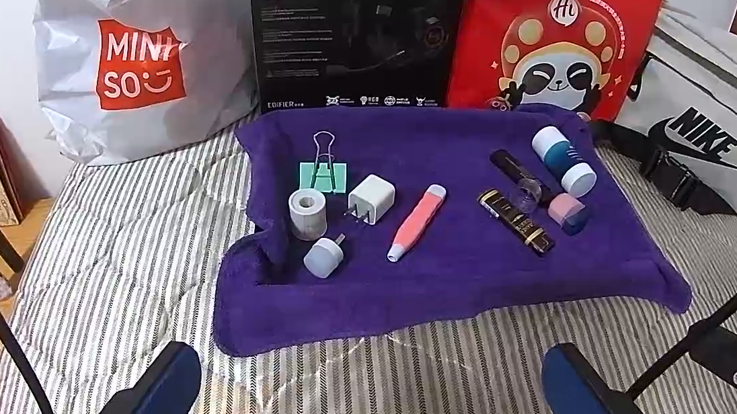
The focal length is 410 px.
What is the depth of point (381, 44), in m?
0.391
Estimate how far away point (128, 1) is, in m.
0.230
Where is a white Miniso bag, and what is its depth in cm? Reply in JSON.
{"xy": [130, 31], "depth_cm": 27.5}
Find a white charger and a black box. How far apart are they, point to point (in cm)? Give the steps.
White charger: at (372, 199), depth ~ 32.8 cm
Black box: at (358, 11), depth ~ 36.0 cm
Difference in the image plane ~ 18.7 cm
Depth difference = 36.0 - 32.8 = 3.2 cm
Total distance = sqrt(difference in the image plane**2 + depth difference**2) = sqrt(18.7**2 + 3.2**2) = 19.0 cm
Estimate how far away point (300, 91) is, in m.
0.422
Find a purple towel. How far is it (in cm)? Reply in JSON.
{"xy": [446, 286], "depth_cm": 26.8}
